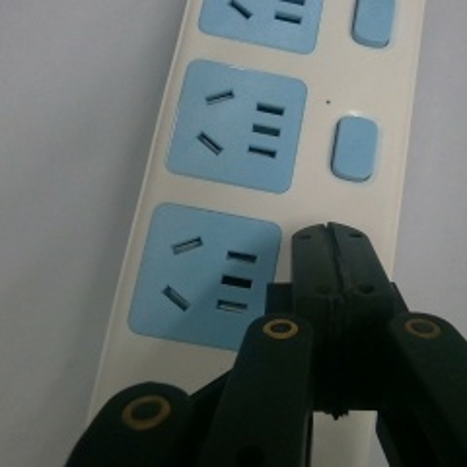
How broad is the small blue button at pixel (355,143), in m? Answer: 0.011 m
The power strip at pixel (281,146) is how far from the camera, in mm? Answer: 117 mm, roughly.
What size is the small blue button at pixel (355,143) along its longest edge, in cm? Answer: 1.8 cm, roughly.
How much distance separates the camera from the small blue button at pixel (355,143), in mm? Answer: About 118 mm.
